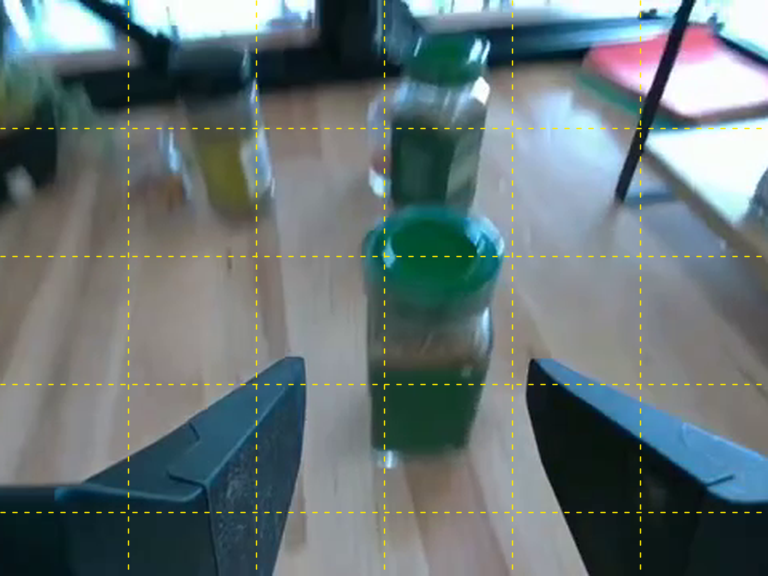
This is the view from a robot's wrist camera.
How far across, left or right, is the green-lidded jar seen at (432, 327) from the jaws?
The sideways correction needed to align the end effector with the green-lidded jar seen at (432, 327) is 0.009 meters to the right.
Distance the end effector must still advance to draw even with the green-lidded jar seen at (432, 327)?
Measured along the approach axis, the fingertips are short of the green-lidded jar seen at (432, 327) by 0.055 meters.
